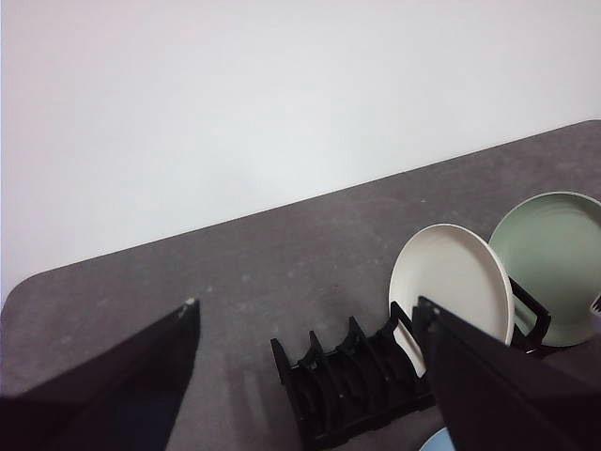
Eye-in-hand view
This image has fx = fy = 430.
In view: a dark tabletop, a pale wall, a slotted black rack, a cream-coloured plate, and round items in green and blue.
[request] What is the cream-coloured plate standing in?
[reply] A black slotted rack
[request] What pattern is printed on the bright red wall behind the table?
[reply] None; the wall is plain and whitish
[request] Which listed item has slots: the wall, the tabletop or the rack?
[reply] Rack
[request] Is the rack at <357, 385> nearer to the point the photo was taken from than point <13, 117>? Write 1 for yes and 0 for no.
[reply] 1
